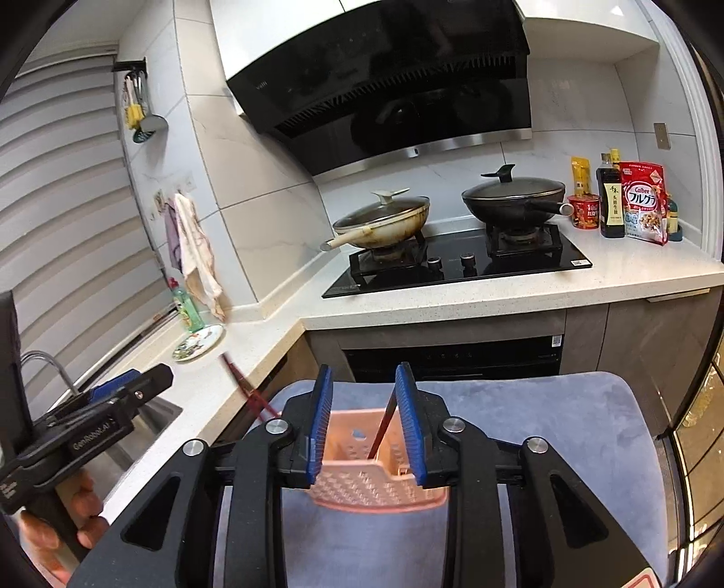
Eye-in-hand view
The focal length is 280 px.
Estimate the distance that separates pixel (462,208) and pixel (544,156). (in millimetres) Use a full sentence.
The vector from pixel (462,208) to pixel (544,156) has a length of 413 mm.
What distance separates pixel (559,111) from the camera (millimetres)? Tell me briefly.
Pixel (559,111) appears at a camera distance of 670 mm.
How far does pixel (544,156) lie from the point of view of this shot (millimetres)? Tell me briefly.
Pixel (544,156) lies at roughly 793 mm from the camera.
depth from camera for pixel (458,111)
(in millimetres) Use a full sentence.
The distance between the camera and pixel (458,111) comes out to 735 mm.
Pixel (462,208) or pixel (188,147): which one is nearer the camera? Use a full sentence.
Between pixel (462,208) and pixel (188,147), the one more in the foreground is pixel (188,147).
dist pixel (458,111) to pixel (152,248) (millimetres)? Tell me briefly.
Between pixel (458,111) and pixel (152,248), the distance is 1239 mm.
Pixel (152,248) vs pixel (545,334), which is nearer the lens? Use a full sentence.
Checking pixel (152,248) against pixel (545,334), the one with less depth is pixel (545,334).
